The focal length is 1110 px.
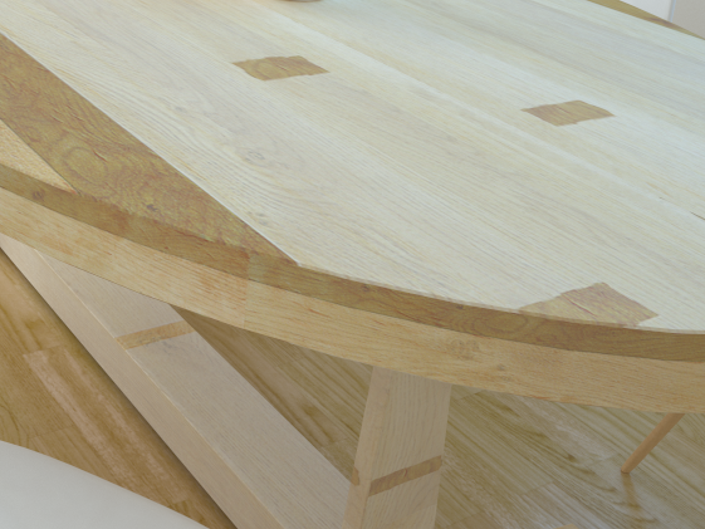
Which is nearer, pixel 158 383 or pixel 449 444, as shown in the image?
pixel 158 383

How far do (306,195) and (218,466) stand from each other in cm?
81

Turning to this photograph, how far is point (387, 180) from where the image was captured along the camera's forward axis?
96 centimetres

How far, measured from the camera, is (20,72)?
109 cm

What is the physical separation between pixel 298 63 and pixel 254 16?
0.18 meters

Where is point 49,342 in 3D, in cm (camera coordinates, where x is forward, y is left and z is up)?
(198, 54, -14)

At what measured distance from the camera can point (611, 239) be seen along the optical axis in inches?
35.8

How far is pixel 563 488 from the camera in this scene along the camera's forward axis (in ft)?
5.98

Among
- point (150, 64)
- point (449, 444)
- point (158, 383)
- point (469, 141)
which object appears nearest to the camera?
point (469, 141)

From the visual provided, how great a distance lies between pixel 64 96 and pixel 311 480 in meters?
0.75

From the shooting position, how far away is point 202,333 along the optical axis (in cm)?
207

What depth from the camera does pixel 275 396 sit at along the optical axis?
6.33 feet

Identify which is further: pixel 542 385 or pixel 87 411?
pixel 87 411

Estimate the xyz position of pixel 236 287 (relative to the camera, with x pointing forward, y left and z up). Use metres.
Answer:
(0.83, 0.09, -0.02)

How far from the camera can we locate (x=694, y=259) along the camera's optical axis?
2.94ft

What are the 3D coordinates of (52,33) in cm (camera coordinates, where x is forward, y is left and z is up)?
(122, 34, 26)

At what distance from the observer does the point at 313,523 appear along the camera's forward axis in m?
1.52

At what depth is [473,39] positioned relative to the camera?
1389mm

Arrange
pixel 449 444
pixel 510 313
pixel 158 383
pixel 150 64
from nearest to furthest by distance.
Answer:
pixel 510 313 < pixel 150 64 < pixel 158 383 < pixel 449 444

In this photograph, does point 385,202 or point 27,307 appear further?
point 27,307

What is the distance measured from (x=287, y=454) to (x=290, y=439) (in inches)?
1.4

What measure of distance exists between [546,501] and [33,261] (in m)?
1.01

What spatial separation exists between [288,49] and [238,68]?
0.10m
